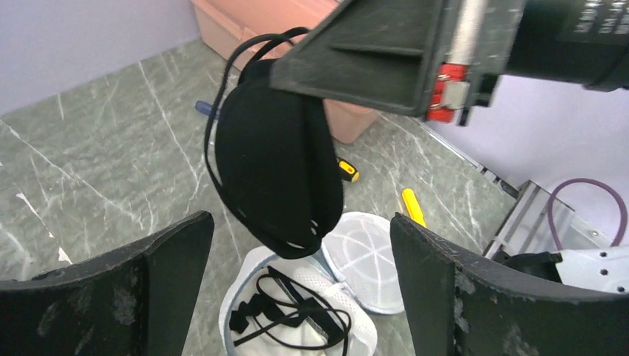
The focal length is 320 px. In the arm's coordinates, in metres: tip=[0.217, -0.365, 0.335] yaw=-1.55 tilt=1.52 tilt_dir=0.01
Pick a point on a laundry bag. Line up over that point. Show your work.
Laundry bag: at (274, 278)
Spot straight below the gripper: (265, 328)
Offset right in the picture ~ 0.007 m
Offset up in the picture ~ 0.067 m
Picture right, in the arm's axes = (cos(yaw), sin(yaw)) = (cos(-1.55), sin(-1.55)) = (0.021, -1.000)
Picture up, in the arm's axes = (-sin(yaw), cos(yaw)) = (1.000, 0.021)
Move = offset right * picture right + offset up * picture up = 0.007 * (0.021, -1.000) + 0.067 * (1.000, 0.021) = (0.067, -0.006) m
New position = tip + move = (0.217, -0.365) + (0.067, -0.006) = (0.284, -0.371) m
Distance to move = sqrt(0.067**2 + (-0.006)**2) = 0.067 m
Lined up before moving (within 0.02 m)? 0.067 >= 0.02, so no
